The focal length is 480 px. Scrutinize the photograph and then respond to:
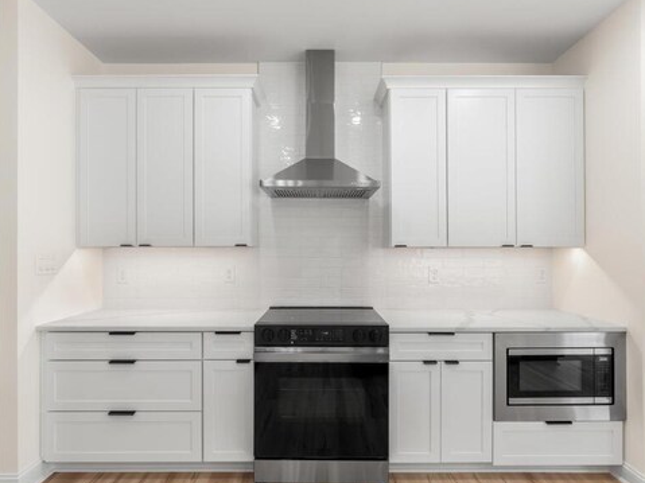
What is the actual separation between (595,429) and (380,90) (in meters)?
2.60

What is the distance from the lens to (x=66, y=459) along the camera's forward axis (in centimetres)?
281

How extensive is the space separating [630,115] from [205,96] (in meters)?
2.63

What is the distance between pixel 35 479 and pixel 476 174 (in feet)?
10.9

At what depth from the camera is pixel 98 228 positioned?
10.6ft

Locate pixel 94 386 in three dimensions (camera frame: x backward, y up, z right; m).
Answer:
(-2.84, -0.88, -1.37)

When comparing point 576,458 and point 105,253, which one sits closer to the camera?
point 576,458

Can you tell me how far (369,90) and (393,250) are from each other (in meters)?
1.23

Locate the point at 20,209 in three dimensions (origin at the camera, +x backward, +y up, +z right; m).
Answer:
(-2.65, 0.18, -1.69)

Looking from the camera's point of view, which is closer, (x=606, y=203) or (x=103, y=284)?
(x=606, y=203)

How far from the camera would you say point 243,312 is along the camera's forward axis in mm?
3418

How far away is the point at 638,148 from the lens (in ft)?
8.81

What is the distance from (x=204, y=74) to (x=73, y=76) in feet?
2.85

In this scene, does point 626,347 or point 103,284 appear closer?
point 626,347

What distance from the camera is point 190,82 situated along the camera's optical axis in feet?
10.7

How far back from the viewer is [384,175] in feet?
11.6

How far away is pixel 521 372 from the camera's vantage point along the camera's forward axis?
9.34ft

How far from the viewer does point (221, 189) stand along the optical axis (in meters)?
3.23

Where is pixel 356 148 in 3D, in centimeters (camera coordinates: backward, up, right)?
(-364, 71, 26)

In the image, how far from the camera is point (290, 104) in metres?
3.65

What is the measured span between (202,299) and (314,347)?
1.23 metres
